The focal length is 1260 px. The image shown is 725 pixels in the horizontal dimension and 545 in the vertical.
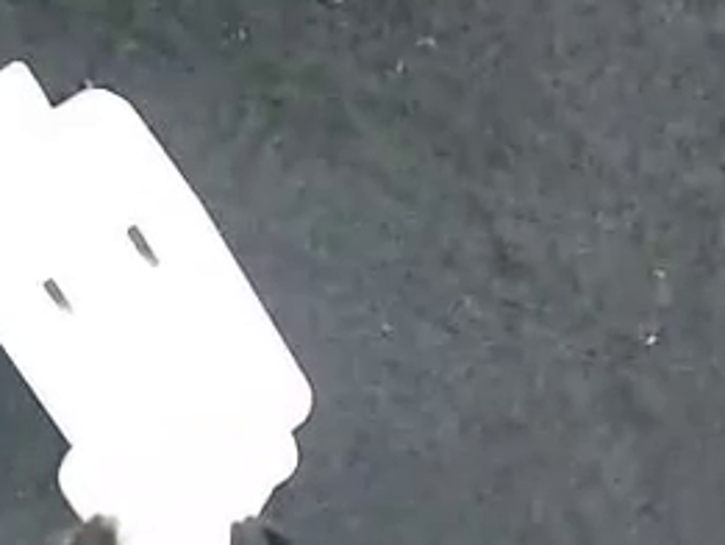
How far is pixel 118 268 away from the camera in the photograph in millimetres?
141

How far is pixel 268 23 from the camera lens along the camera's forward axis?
0.546ft

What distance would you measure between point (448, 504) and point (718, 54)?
76 millimetres

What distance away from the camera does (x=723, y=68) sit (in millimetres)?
190

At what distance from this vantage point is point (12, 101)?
149mm

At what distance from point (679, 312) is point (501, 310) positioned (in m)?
0.030

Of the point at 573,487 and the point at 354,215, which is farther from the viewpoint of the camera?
the point at 573,487

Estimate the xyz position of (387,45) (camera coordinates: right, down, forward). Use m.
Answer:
(0.003, -0.030, 0.172)

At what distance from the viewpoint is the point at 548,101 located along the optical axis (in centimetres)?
18.2

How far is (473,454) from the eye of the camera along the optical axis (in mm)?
193

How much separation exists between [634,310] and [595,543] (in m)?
0.039

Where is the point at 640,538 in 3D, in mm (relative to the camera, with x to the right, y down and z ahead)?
(45, 43, 206)

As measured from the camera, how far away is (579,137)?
185mm

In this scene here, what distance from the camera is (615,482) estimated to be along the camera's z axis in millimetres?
202

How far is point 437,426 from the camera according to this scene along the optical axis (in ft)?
0.620

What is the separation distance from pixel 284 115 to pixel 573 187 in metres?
0.045

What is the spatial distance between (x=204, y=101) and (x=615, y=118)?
2.35 inches

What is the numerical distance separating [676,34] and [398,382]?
6.2cm

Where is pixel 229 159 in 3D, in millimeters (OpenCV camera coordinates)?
(-18, -15, 169)

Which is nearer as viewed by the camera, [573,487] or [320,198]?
[320,198]
